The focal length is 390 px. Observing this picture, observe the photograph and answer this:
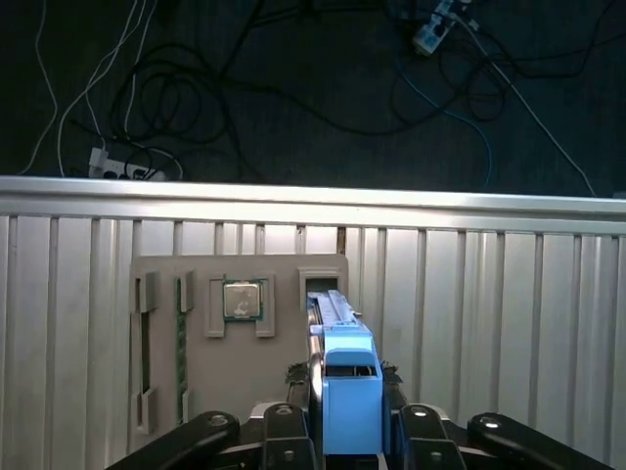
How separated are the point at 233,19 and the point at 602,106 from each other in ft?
3.94

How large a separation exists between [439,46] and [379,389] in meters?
1.32

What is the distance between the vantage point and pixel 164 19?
1.19 meters

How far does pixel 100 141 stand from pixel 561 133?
1.46m

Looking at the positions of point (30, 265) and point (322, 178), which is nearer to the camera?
point (30, 265)

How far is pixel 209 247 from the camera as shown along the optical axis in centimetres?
37.4

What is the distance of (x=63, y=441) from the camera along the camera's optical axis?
37.1 centimetres

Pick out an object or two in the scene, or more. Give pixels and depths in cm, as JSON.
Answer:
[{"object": "CPU", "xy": [242, 300], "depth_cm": 35.6}, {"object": "grey fixture tray", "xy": [224, 382], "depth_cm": 36.9}, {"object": "RAM stick", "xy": [181, 339], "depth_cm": 35.2}, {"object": "disk", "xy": [348, 376], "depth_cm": 13.3}]

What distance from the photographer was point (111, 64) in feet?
3.93

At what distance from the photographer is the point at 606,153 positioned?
1226 millimetres

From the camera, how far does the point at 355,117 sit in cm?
119.8

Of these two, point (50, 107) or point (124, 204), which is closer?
point (124, 204)

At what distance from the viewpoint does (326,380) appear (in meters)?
0.13

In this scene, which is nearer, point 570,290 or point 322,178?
point 570,290

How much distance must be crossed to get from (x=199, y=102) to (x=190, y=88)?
0.05m

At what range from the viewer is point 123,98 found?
3.926 ft

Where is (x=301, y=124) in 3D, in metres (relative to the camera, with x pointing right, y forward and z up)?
(-0.034, 1.193, 0.354)

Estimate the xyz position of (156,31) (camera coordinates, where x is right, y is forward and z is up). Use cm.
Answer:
(-48.7, 119.1, 64.6)
